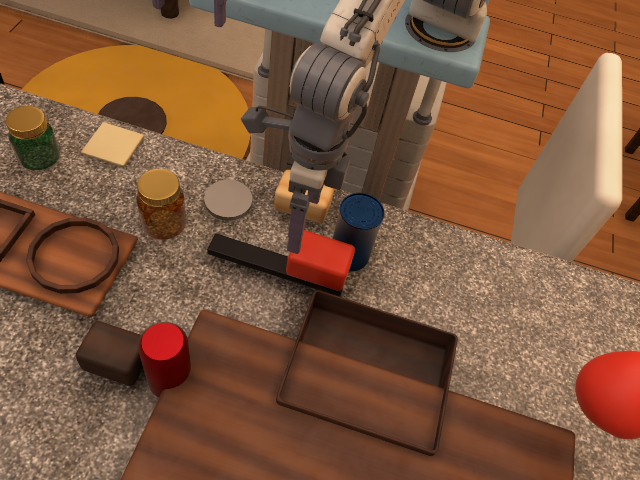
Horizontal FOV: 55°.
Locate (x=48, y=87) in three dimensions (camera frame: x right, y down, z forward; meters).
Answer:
(-1.051, -0.590, 2.358)

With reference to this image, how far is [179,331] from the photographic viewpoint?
757 millimetres

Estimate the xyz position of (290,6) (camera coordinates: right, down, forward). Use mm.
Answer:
(-52, -415, 1082)

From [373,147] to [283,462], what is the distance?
1.140 m

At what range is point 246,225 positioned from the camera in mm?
1009

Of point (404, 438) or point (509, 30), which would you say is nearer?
point (404, 438)

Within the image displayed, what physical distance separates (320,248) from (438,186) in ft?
5.029

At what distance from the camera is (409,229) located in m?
1.047

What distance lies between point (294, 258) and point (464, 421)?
323 mm

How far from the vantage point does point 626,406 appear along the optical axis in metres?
0.701

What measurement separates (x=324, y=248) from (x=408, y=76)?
2.153 ft

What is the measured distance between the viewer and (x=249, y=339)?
2.792 feet

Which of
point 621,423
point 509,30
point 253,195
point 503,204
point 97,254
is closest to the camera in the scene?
point 621,423

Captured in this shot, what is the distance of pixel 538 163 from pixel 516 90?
1.320 m

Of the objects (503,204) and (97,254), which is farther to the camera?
(503,204)

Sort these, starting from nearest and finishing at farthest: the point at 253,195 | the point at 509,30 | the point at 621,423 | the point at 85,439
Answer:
the point at 621,423
the point at 85,439
the point at 253,195
the point at 509,30

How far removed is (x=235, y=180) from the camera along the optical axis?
41.75 inches

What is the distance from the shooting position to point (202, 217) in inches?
39.66

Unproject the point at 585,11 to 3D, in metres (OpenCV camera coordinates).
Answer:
(1.375, -1.183, 3.154)

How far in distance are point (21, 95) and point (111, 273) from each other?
0.438 meters

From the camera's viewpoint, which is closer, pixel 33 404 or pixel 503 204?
pixel 33 404

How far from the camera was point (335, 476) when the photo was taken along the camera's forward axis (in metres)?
0.761

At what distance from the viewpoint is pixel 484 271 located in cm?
101.7
